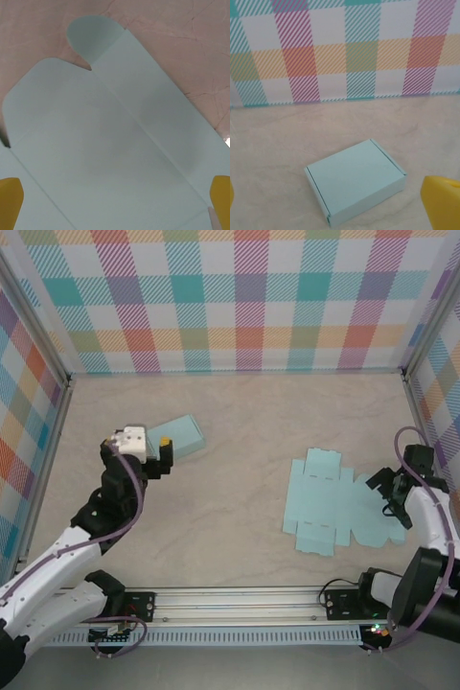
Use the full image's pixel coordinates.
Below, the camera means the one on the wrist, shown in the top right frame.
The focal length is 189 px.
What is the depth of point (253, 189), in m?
0.371
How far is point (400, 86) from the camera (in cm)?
58.0
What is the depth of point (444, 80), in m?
0.566
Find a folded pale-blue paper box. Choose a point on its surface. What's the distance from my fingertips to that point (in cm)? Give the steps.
Where the fingertips would meet: pixel (326, 186), depth ~ 9.3 cm
Folded pale-blue paper box: pixel (354, 178), depth ~ 32.4 cm
Forward = object depth - fingertip depth = 32.4 - 9.3 = 23.1 cm
Right of the fingertips ~ 5.0 cm
Down from the fingertips ~ 7.3 cm
Distance = sqrt(forward**2 + right**2 + down**2) = sqrt(23.1**2 + 5.0**2 + 7.3**2) = 24.7 cm
